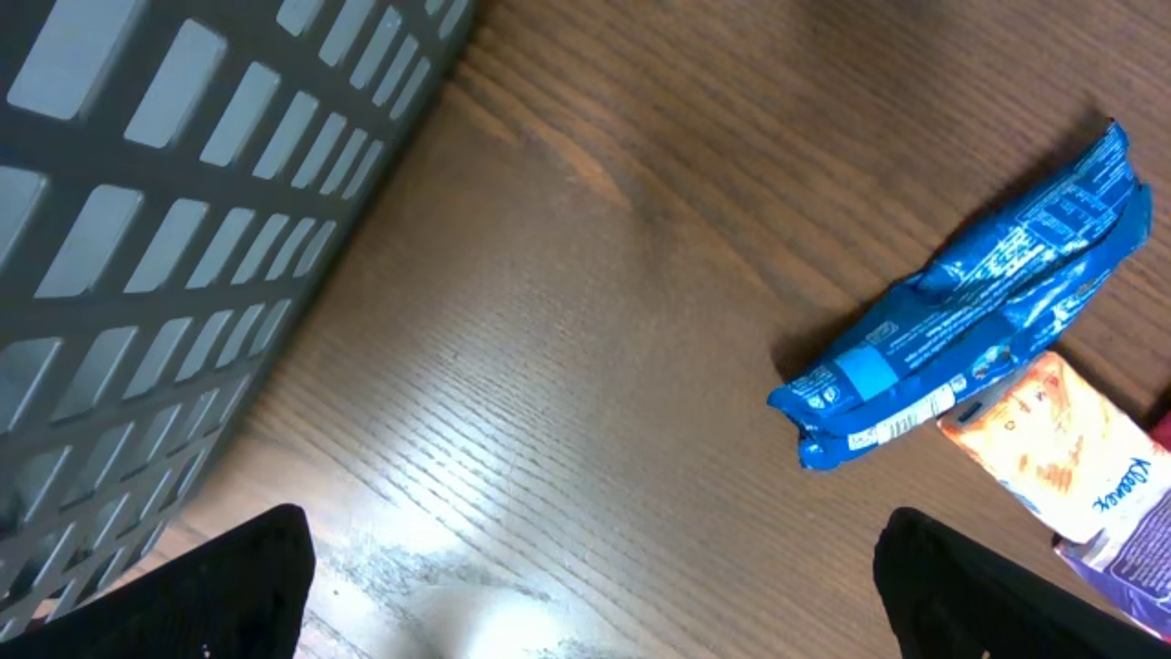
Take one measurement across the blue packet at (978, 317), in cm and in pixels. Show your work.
True size ~ 5.7 cm
Opposite edges: (934, 260), (1016, 367)
Apparent size = sqrt((1016 - 934)**2 + (367 - 260)**2) = 135 px
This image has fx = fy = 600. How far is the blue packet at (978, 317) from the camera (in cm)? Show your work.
Distance from the camera = focal length * true size / apparent size = 600 * 5.7 / 135 = 25.3 cm
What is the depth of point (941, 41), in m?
0.27
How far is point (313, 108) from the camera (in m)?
0.17
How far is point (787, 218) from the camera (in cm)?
27.8
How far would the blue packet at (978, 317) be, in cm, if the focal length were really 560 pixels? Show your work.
Distance from the camera = focal length * true size / apparent size = 560 * 5.7 / 135 = 23.6 cm
